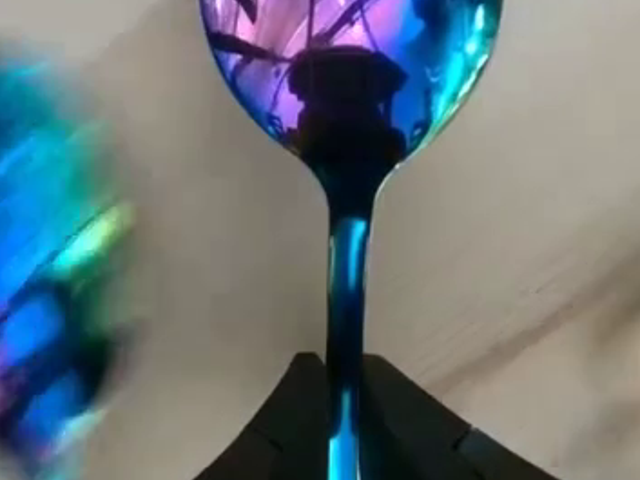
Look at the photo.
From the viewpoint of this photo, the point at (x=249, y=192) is 0.11 m away.
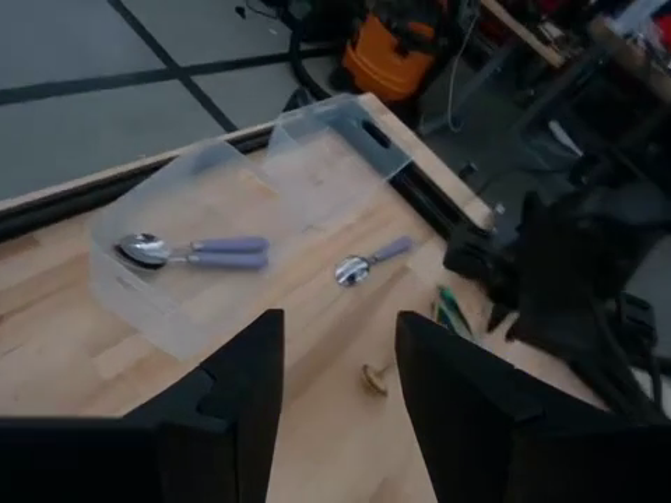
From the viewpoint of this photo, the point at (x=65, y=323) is 0.36 m away.
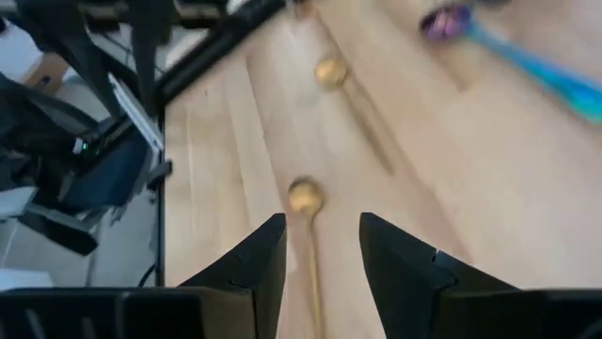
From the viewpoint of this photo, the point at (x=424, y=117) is 0.29 m away.
